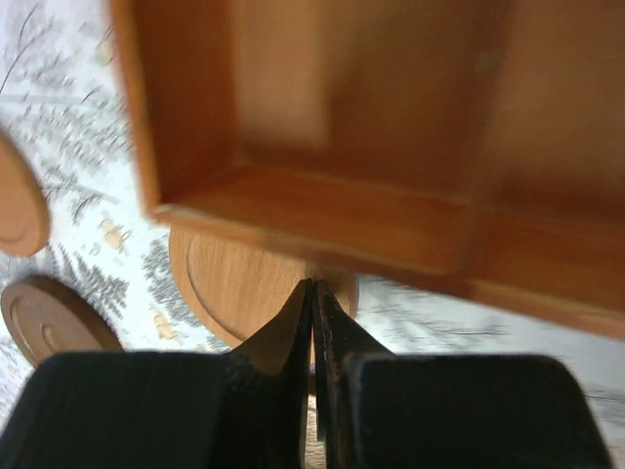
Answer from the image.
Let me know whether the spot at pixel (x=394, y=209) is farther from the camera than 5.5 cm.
Yes
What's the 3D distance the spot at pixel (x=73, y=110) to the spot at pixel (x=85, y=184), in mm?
It comes to 36 mm.
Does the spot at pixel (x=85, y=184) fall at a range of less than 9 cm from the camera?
No
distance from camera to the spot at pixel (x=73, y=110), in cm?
17.2 cm or so.
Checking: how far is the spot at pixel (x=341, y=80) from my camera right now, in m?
Its depth is about 0.116 m.
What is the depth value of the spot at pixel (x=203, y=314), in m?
That's 0.186 m.
